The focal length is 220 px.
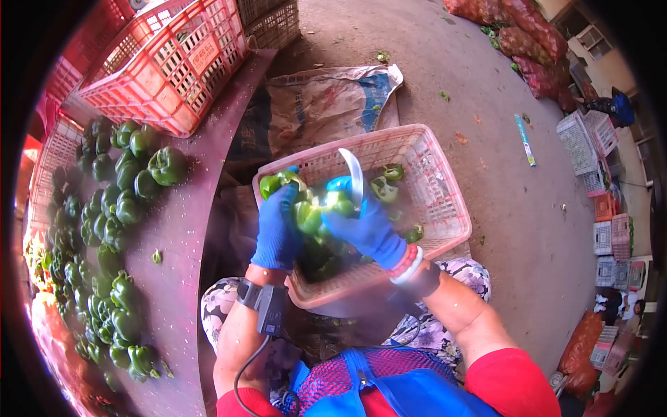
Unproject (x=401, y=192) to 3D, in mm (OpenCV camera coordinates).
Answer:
(226, -114, 769)

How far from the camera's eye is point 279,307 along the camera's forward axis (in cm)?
24.4

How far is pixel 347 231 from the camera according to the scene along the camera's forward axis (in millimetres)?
286

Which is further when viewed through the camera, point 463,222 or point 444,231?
point 444,231

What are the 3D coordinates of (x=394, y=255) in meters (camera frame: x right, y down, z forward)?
(0.078, 0.048, 0.300)

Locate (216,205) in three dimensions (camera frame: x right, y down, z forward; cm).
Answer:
(-42.2, -5.8, 64.2)

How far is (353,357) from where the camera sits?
273mm

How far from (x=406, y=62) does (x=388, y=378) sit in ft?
4.409

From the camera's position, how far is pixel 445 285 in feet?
0.952

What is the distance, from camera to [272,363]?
0.985ft

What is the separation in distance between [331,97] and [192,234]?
30.56 inches

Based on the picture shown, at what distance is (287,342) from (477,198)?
97.5 centimetres

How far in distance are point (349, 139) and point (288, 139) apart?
0.361 metres

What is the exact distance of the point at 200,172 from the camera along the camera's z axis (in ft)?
1.318

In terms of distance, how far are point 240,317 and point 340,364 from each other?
158 mm

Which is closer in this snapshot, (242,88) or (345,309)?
(242,88)

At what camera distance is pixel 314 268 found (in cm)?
71.4

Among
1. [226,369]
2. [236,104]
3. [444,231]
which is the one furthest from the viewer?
[444,231]

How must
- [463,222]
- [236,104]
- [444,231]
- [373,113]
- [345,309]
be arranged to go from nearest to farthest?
[236,104] < [463,222] < [444,231] < [345,309] < [373,113]

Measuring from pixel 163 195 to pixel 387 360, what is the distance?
0.578 m

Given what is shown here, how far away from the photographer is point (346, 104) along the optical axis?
2.682ft

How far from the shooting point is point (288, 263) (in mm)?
305

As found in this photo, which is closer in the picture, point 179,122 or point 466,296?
point 466,296
